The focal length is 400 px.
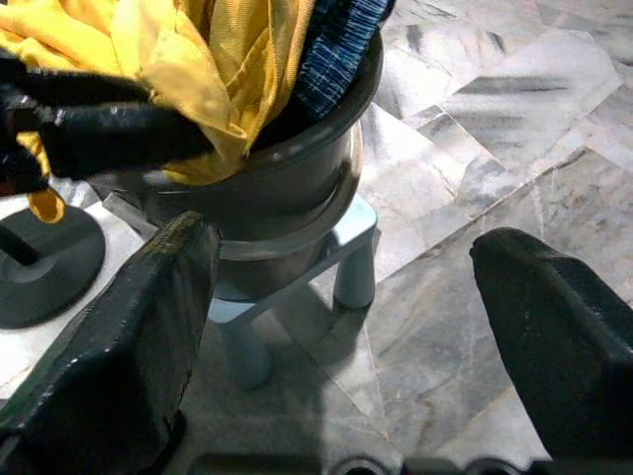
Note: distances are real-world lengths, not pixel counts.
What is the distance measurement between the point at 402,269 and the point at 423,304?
0.081 m

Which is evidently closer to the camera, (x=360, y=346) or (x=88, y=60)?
(x=88, y=60)

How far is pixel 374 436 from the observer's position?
2.147 feet

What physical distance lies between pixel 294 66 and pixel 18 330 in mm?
811

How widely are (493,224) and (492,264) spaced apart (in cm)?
83.8

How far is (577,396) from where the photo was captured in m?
0.066

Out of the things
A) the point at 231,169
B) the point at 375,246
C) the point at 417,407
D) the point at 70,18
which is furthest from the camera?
the point at 375,246

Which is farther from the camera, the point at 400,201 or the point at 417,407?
the point at 400,201

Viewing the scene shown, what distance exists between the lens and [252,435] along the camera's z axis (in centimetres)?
65.9

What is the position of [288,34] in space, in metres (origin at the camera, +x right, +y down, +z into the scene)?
(-0.018, -0.125, 0.245)

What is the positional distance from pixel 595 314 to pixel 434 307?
73.7 cm

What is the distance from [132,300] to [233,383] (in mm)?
696

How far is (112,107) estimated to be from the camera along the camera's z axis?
0.187m

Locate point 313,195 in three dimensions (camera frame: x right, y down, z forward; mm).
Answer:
(-3, -37, 353)

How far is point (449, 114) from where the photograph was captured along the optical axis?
3.341 ft

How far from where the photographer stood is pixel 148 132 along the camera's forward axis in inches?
7.83

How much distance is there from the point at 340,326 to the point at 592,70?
1.006 meters

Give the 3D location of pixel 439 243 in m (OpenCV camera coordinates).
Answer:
(0.257, 0.014, 0.838)

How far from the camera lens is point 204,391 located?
696 millimetres

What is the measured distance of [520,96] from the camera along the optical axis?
104.7 cm

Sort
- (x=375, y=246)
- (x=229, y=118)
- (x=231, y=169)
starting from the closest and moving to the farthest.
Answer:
(x=229, y=118), (x=231, y=169), (x=375, y=246)

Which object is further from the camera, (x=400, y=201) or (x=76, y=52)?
(x=400, y=201)

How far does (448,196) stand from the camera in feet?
2.943
